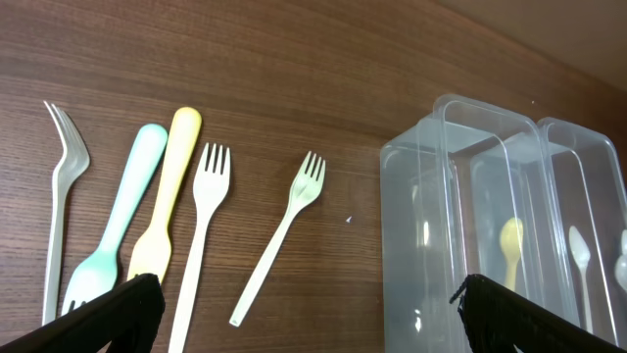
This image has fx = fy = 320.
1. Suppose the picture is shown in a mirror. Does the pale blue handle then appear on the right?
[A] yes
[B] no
A
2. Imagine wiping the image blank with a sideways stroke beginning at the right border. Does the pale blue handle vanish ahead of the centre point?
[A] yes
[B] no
B
